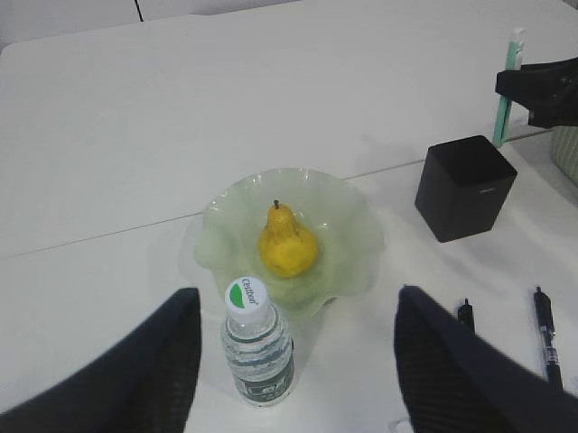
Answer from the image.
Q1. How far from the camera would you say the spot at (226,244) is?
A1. Roughly 54.4 centimeters

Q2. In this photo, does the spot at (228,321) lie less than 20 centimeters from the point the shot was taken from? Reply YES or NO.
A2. NO

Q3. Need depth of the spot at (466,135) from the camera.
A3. Roughly 70.0 centimeters

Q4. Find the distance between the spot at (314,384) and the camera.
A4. Roughly 45.6 centimeters

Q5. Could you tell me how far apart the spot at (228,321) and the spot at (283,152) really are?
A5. Roughly 39.4 centimeters

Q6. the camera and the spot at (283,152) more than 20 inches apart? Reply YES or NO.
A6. YES

